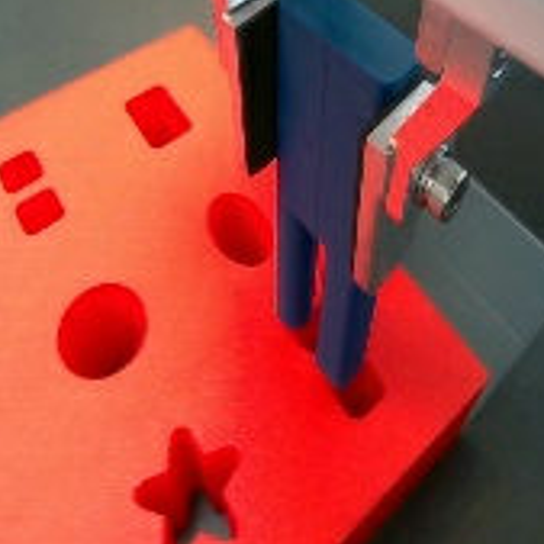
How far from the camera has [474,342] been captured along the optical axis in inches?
10.33

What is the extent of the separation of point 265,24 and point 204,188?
0.116m

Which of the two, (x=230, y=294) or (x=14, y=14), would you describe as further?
(x=14, y=14)

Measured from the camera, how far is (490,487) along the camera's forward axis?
194 mm

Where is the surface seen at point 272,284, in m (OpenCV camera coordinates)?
(0.000, 0.004, 0.219)

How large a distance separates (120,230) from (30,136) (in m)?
0.071

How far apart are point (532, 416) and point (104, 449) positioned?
17.7 cm

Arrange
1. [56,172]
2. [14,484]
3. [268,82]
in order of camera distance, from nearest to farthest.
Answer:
1. [268,82]
2. [14,484]
3. [56,172]

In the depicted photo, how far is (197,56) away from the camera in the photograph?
0.294 meters

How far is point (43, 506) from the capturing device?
174mm

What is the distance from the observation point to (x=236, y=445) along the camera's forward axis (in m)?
0.184

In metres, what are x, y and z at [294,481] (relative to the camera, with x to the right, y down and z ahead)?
(0.008, 0.056, 0.178)

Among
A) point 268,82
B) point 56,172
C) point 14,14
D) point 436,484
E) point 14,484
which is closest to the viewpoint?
point 268,82

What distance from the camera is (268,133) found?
15.4cm

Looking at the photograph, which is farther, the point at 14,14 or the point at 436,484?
the point at 14,14

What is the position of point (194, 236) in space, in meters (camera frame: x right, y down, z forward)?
(-0.035, -0.012, 0.231)

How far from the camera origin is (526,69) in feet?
0.907

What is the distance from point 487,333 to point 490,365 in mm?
15

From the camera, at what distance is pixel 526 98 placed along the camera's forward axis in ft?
0.921

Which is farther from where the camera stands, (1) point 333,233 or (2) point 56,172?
(2) point 56,172

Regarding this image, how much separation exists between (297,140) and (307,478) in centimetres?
9.0

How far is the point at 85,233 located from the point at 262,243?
0.081 meters

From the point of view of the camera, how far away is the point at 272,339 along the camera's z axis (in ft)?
0.675
